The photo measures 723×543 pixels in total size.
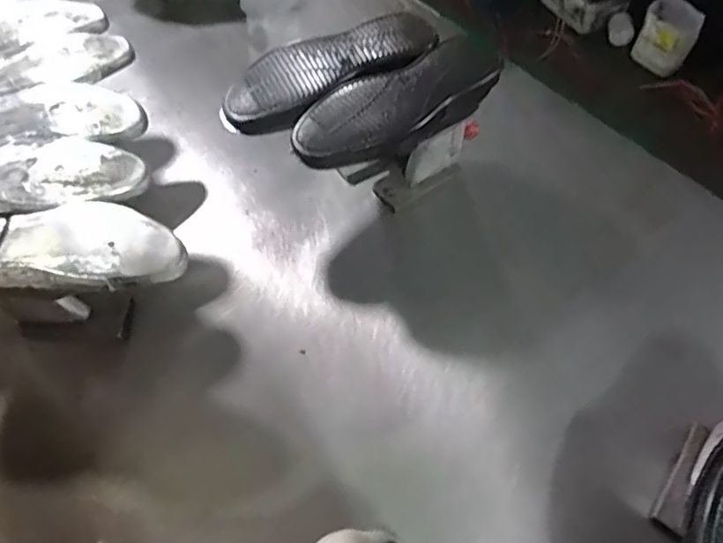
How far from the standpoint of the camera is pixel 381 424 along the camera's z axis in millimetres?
649

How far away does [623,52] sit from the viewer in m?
2.096

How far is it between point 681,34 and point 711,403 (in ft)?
5.813

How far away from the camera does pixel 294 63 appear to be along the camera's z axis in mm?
672

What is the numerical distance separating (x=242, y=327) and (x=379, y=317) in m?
0.178

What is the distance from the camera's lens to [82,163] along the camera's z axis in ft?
1.999

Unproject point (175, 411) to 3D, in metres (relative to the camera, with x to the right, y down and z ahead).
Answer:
(-0.222, 0.166, 0.659)

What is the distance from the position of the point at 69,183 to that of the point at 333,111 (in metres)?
0.301

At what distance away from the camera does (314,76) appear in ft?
2.217

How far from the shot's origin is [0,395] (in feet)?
2.186

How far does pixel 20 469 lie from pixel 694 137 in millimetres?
1965

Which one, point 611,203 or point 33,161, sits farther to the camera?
point 611,203

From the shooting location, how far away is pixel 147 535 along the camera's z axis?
0.593 m

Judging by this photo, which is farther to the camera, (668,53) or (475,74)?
(668,53)

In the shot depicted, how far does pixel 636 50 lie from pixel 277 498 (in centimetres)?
210.3

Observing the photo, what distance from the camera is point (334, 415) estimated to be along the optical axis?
0.657 metres

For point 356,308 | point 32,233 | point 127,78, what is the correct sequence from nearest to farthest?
1. point 32,233
2. point 356,308
3. point 127,78

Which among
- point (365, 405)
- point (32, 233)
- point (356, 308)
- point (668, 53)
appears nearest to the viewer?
point (32, 233)

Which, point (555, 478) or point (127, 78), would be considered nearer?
point (555, 478)

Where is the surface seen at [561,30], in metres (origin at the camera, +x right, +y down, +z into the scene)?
(0.715, -0.864, 1.980)

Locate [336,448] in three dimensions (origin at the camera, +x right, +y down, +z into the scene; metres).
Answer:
(-0.029, 0.205, 0.642)

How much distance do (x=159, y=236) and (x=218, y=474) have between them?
0.911ft

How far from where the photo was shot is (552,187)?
814mm
